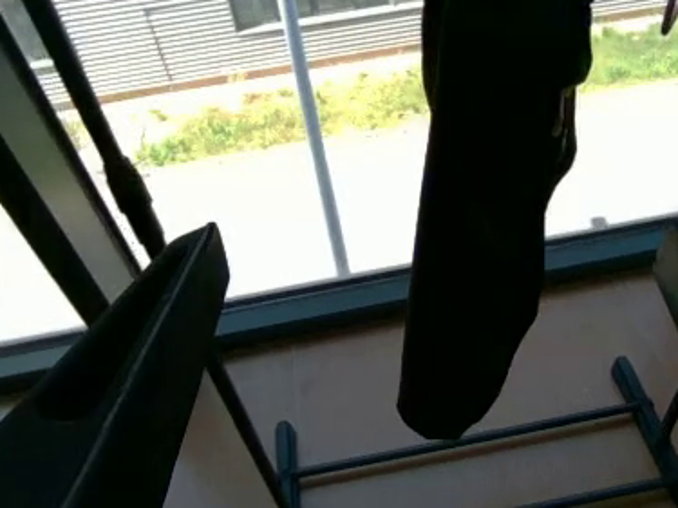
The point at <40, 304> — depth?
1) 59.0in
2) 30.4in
1

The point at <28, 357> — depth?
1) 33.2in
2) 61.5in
2

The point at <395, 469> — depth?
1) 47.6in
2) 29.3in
1

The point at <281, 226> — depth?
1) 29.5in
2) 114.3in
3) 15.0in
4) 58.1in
4

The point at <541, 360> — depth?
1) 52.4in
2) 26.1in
1

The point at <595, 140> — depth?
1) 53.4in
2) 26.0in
1

